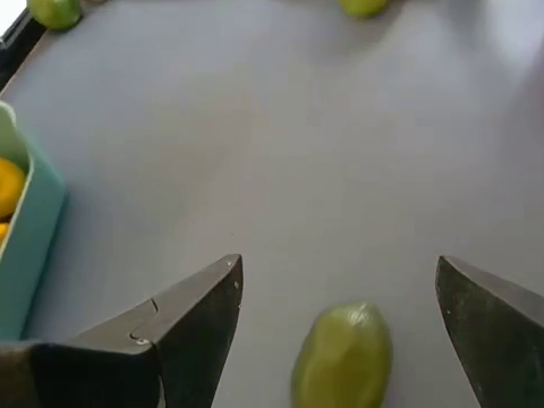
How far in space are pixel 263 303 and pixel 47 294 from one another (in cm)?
16.1

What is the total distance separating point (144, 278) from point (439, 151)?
0.247 meters

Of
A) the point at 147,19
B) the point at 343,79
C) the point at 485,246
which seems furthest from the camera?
the point at 147,19

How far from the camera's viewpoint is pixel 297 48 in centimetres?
37.7

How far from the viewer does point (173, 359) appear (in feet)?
0.217

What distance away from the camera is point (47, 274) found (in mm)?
291

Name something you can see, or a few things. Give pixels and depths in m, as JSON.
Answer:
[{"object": "green lime", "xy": [342, 354], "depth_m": 0.181}]

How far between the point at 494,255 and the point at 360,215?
0.096m

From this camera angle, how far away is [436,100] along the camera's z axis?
0.312m

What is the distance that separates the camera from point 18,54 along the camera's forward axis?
434 mm

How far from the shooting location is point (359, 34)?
0.374m

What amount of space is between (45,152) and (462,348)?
382 millimetres

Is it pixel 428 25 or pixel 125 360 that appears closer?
pixel 125 360

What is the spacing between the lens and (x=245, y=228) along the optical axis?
0.921ft

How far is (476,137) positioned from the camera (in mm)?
285

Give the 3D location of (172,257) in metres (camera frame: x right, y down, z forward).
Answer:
(-0.072, 0.040, 0.279)

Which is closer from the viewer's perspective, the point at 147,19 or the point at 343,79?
the point at 343,79

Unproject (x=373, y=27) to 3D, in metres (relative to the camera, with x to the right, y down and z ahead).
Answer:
(0.107, -0.185, 0.375)
